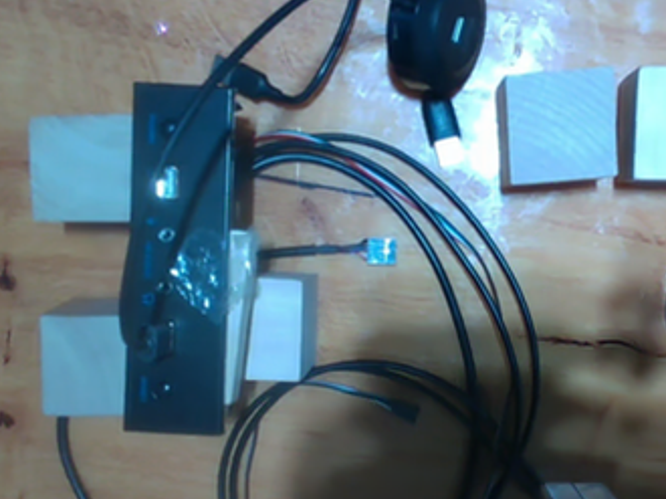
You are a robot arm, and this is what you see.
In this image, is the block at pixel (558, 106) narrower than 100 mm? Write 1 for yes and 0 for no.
1

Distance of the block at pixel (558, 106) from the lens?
approximately 406 mm

